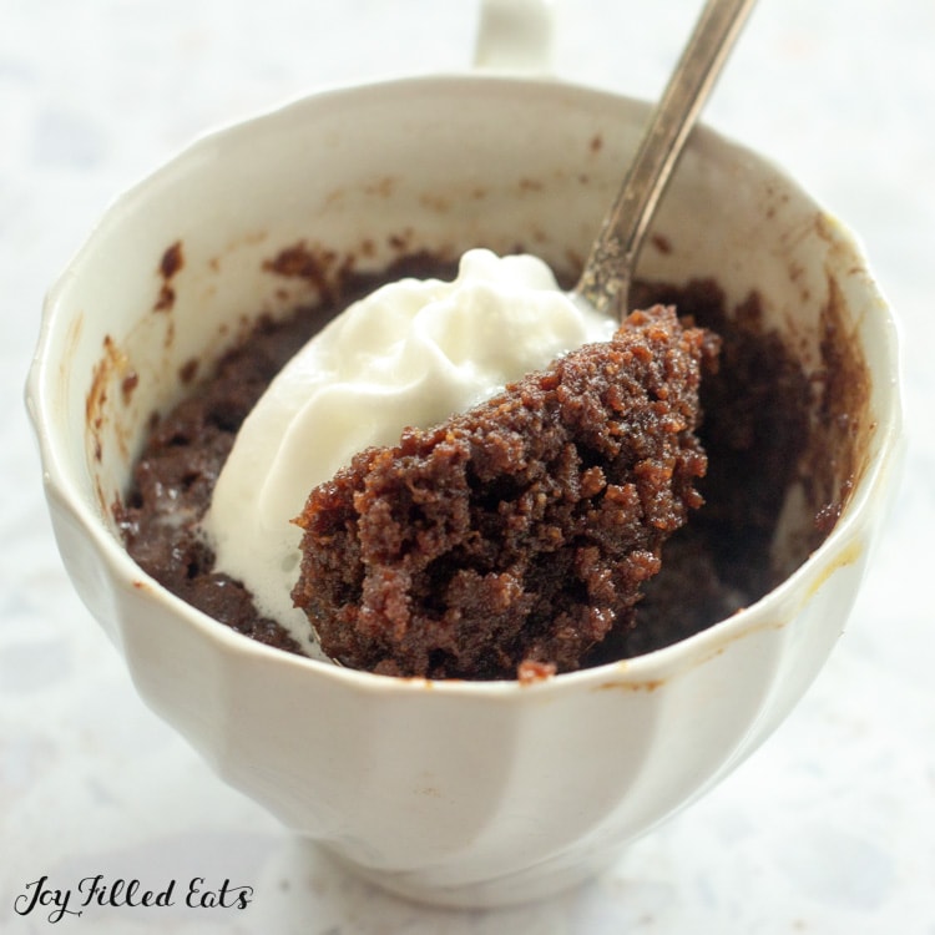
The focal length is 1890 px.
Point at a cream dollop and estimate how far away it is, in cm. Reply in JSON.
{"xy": [379, 399], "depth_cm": 20.2}
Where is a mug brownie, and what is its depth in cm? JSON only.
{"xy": [509, 499], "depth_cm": 19.2}
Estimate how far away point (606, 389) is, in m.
0.195
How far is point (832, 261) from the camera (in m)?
0.213
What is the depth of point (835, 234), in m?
0.212
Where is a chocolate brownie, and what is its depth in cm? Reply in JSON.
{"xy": [514, 515], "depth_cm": 19.0}
